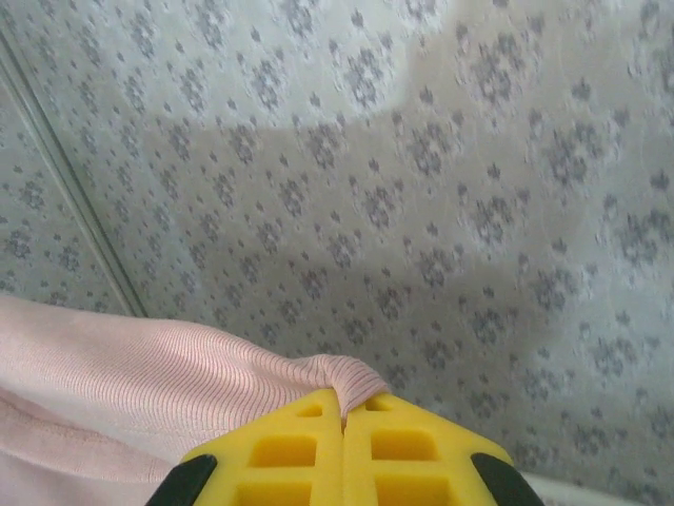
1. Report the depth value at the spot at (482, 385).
49.1 centimeters
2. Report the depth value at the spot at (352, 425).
7.3 centimeters
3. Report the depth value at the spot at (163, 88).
51.2 centimeters
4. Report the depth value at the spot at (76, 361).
12.9 centimeters
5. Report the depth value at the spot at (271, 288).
61.5 centimeters
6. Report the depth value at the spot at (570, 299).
37.8 centimeters
